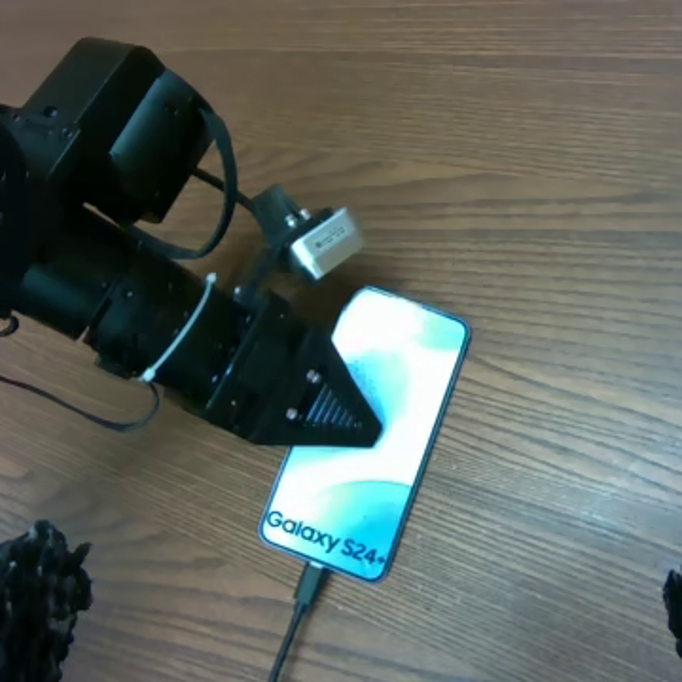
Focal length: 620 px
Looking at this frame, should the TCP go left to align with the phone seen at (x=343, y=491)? yes
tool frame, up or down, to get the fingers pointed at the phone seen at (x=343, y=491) down
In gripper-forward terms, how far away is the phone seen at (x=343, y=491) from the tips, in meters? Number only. 0.218
